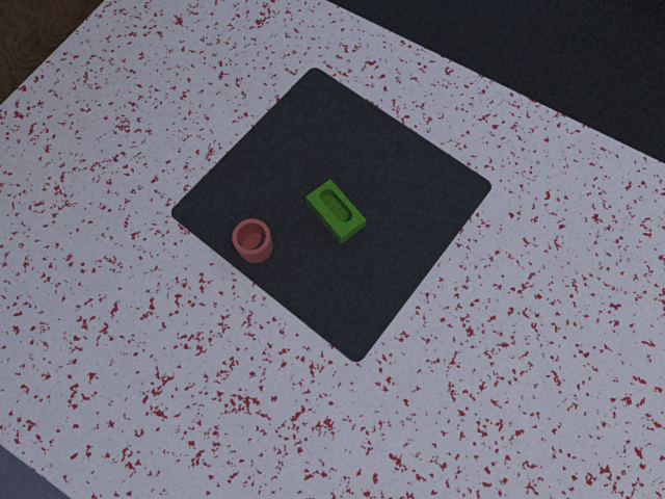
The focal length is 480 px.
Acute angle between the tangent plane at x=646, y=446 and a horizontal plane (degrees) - 0 degrees
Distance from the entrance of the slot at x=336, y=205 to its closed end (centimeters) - 1.4 cm
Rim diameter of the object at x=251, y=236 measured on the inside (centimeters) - 3.0 cm
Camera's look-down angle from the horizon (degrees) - 71 degrees
